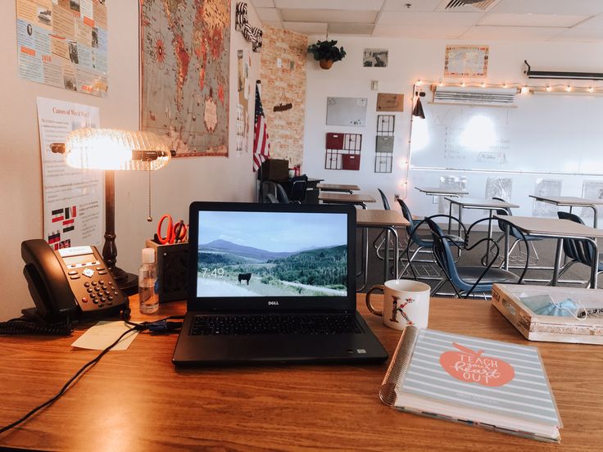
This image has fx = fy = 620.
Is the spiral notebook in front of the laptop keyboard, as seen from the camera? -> Yes.
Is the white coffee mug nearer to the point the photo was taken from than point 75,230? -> Yes.
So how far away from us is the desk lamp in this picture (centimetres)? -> 125.9
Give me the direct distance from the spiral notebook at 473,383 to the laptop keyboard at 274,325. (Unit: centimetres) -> 37.4
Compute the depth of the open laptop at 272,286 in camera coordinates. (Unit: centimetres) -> 119.9
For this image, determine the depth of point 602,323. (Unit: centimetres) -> 114.6
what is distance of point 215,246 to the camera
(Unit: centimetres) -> 119.9
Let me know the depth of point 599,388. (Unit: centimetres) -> 97.4
